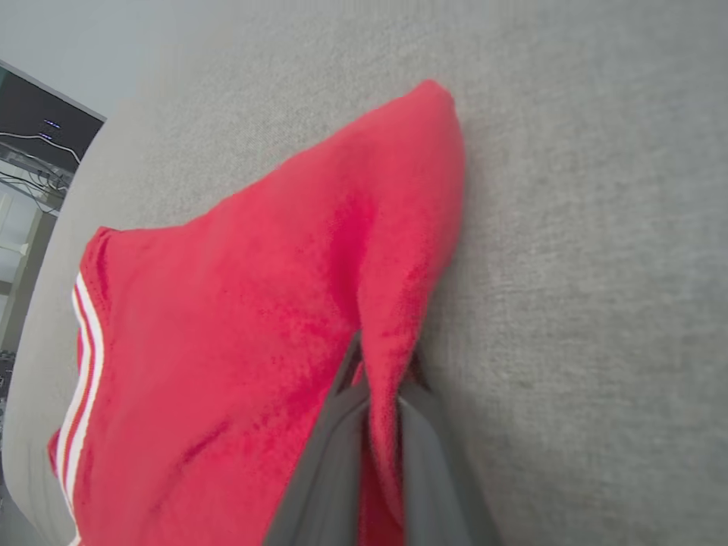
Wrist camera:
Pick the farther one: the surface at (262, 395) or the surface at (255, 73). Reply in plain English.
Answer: Of the surface at (262, 395) and the surface at (255, 73), the more distant from the viewpoint is the surface at (255, 73).
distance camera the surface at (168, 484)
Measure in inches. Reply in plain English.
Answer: The estimated depth of the surface at (168, 484) from the camera is 5 inches.
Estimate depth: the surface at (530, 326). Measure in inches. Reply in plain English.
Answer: The camera is separated from the surface at (530, 326) by 3 inches.
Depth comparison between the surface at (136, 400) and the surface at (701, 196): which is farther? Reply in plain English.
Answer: Between the surface at (136, 400) and the surface at (701, 196), the greater distance from the camera belongs to the surface at (136, 400).
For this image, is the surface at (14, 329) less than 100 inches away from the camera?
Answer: Yes
